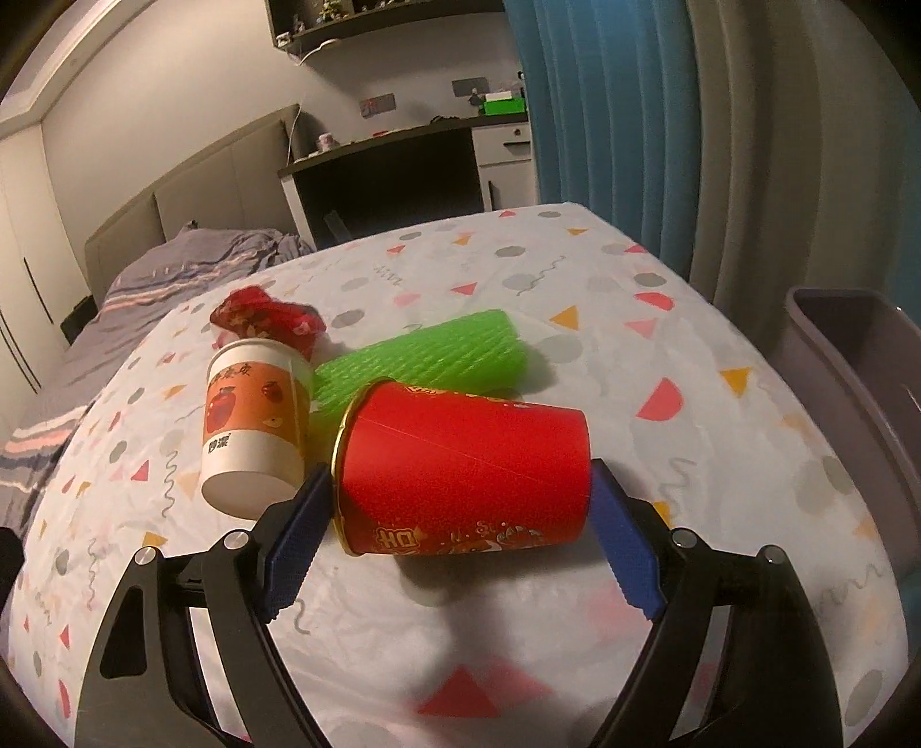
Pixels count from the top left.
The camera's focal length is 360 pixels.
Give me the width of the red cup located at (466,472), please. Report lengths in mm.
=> 56
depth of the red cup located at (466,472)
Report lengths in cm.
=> 10.6
